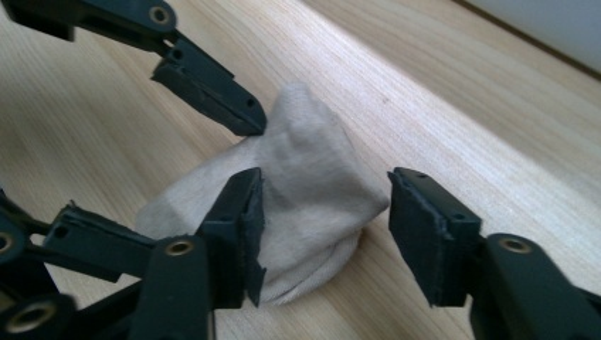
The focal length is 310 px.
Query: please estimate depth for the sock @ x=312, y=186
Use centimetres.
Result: I'd say 8.7 centimetres.
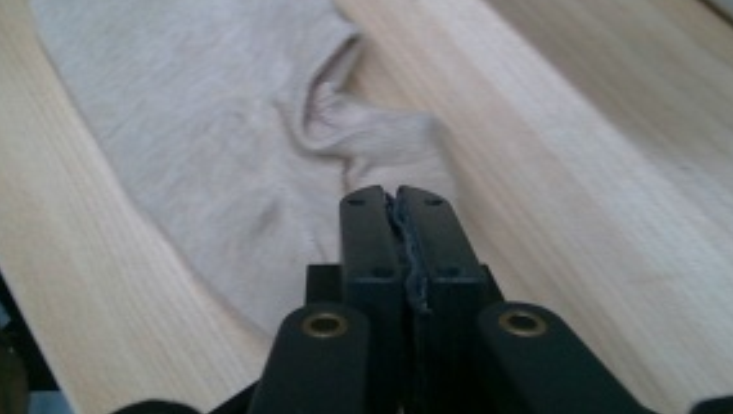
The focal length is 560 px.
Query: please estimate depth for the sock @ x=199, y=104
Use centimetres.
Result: I'd say 18.1 centimetres.
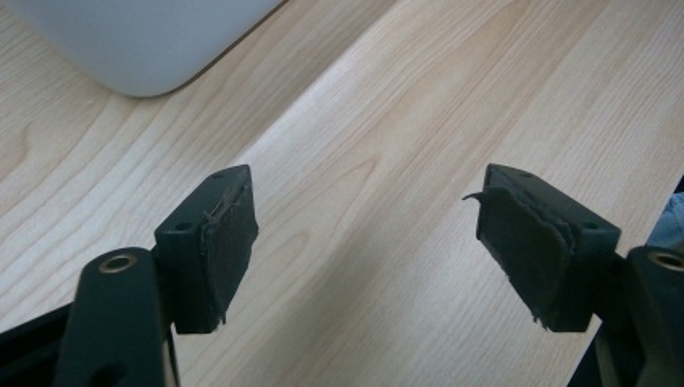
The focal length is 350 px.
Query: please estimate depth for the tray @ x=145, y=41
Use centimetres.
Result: I'd say 13.7 centimetres.
